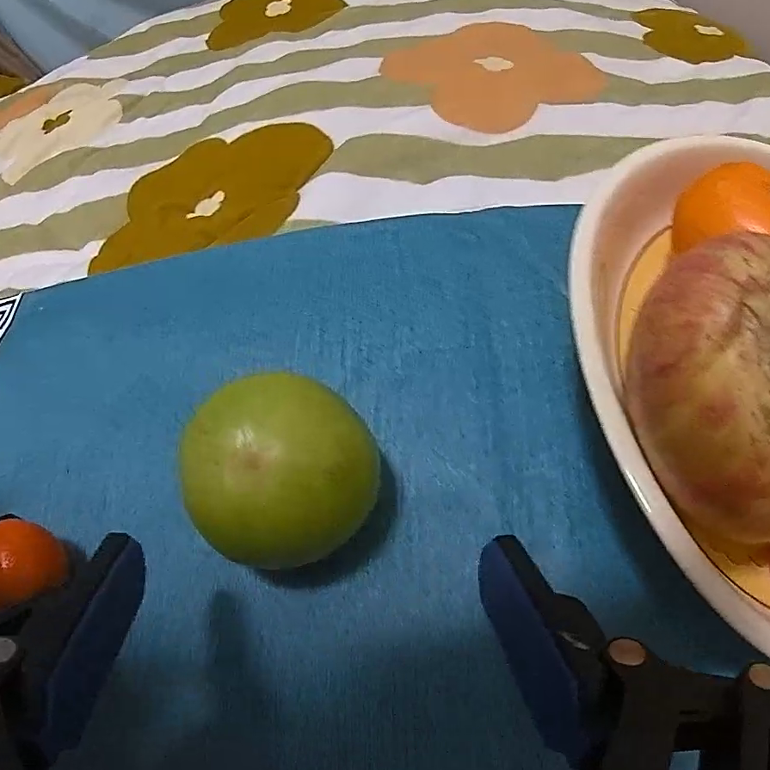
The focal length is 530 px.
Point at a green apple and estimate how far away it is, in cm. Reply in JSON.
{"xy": [278, 469], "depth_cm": 11.7}
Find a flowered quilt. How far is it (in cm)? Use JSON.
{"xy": [308, 77], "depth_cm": 60.7}
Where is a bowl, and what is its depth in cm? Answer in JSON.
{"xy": [600, 301], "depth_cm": 13.6}
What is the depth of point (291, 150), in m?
0.533
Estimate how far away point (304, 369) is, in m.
0.182
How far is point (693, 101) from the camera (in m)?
0.434
